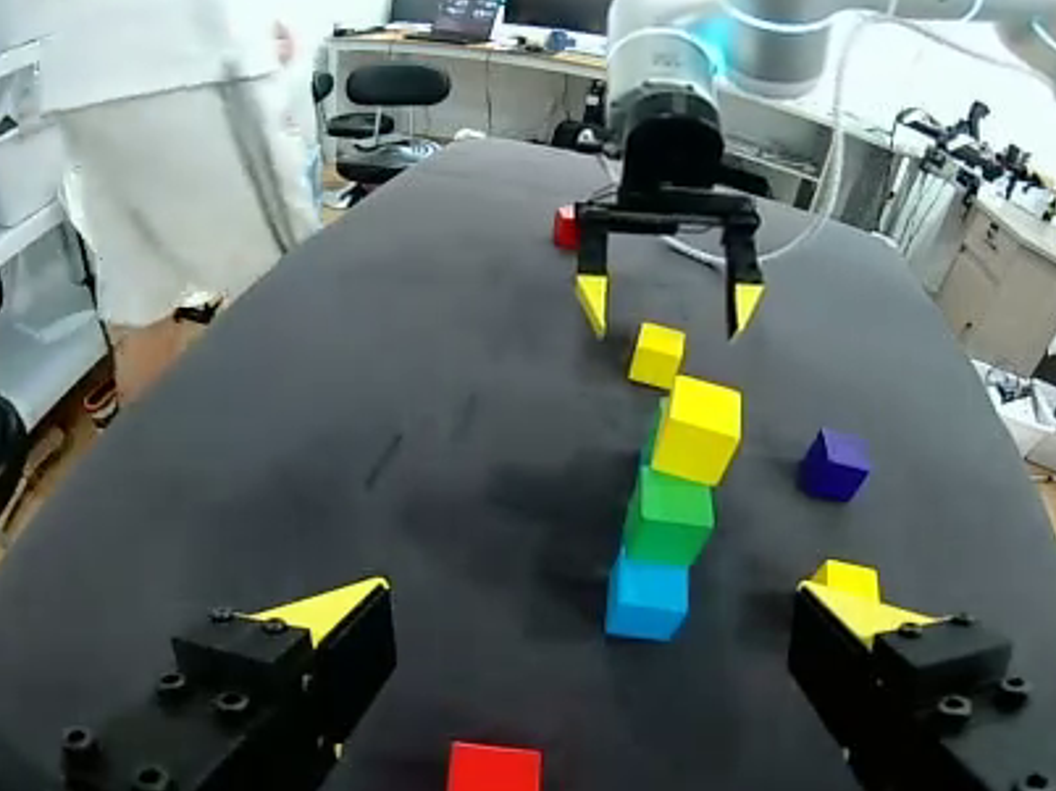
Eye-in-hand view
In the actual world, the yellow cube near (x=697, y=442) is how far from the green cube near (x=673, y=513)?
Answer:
3.0 centimeters
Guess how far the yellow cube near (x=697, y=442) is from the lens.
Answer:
21.9 centimeters
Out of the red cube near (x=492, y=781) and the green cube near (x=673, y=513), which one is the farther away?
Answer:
the green cube
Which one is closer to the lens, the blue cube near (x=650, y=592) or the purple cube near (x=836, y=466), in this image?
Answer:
the blue cube
